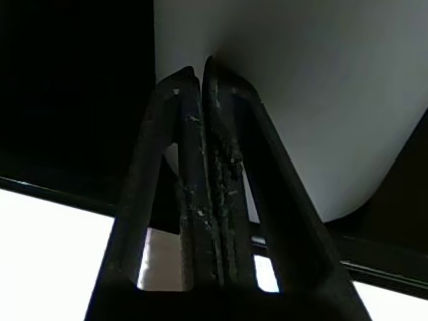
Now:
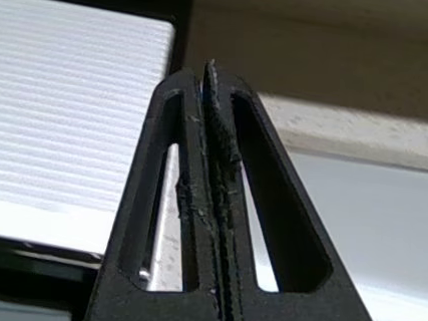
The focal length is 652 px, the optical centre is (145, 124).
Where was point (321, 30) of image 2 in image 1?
out of view
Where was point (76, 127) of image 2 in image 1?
out of view
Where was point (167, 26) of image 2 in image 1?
out of view
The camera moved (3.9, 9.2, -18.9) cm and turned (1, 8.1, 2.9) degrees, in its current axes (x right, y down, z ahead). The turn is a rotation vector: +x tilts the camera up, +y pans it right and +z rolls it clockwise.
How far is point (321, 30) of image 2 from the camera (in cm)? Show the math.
In image 1: out of view, so can't triangulate
Estimated depth ≈ 44.6 cm
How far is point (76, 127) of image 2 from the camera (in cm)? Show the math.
In image 1: out of view, so can't triangulate
Estimated depth ≈ 28.4 cm
